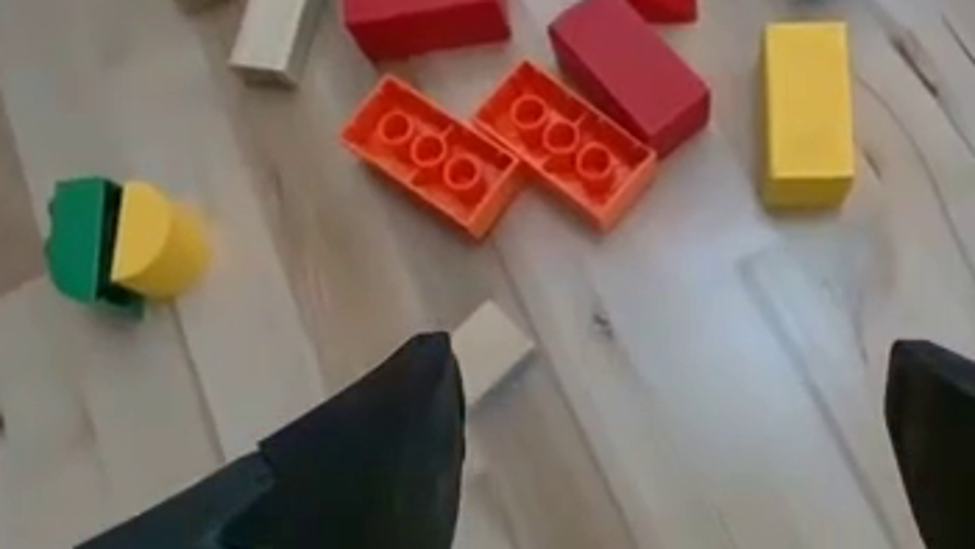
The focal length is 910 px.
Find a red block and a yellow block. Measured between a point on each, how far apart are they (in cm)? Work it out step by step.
Red block: pixel (625, 71), depth ≈ 33.3 cm
Yellow block: pixel (812, 146), depth ≈ 31.8 cm
Gap in the image plane ≈ 7.1 cm
Depth gap = 33.3 - 31.8 = 1.5 cm
Total distance = √(gap in the image plane² + depth gap²) = √(7.1² + 1.5²) = 7.3 cm
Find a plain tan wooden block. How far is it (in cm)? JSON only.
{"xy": [271, 45], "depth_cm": 36.7}
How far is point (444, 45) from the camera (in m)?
0.372
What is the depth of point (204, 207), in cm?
36.4
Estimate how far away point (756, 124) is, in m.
0.355
